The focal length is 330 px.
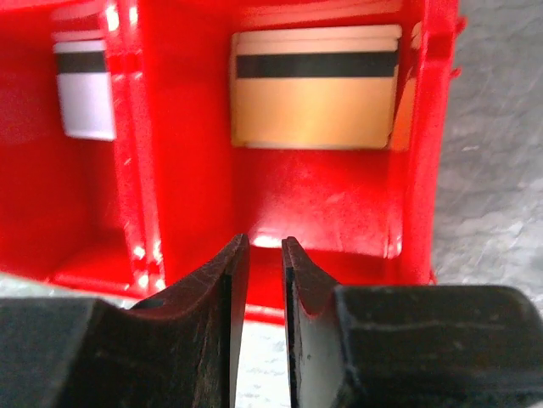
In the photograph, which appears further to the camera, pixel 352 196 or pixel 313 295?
pixel 352 196

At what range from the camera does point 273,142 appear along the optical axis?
0.20 m

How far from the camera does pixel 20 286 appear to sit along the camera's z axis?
1.017 feet

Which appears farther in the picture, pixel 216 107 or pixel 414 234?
pixel 216 107

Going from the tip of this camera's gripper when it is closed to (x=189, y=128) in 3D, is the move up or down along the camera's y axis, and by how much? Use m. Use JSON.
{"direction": "up", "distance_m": 0.054}

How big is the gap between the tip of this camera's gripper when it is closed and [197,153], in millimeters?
65

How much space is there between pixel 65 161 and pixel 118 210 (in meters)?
0.05

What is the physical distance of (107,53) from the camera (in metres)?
0.14

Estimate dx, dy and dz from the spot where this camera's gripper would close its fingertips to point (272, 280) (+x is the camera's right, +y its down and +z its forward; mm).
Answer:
(0, 35, 71)

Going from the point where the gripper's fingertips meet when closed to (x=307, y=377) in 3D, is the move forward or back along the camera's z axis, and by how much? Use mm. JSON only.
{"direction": "back", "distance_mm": 82}

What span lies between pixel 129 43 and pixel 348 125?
11.2 centimetres

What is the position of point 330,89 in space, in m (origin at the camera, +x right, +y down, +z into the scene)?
(0.028, -0.061, 0.180)

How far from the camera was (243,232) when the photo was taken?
0.23 meters

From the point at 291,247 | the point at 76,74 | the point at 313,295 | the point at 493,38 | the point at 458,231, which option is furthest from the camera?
the point at 76,74

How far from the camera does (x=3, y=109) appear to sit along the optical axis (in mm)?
194

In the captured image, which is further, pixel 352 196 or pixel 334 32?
pixel 352 196

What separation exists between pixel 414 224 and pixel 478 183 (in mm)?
70

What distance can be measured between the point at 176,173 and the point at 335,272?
11.5 cm

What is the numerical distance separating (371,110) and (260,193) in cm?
8.3

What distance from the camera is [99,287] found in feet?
0.72

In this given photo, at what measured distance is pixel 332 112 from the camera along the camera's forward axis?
18.3cm

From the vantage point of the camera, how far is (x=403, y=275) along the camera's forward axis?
0.483 ft

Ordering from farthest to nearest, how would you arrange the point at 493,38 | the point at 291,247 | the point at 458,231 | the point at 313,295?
the point at 458,231
the point at 493,38
the point at 291,247
the point at 313,295

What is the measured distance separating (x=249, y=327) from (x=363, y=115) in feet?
0.55

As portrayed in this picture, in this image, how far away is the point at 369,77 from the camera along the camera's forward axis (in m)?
0.17

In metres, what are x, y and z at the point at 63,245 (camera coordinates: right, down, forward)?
(-0.158, 0.032, 0.243)

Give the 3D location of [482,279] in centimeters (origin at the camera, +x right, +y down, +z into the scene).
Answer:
(11.8, 4.5, 19.0)
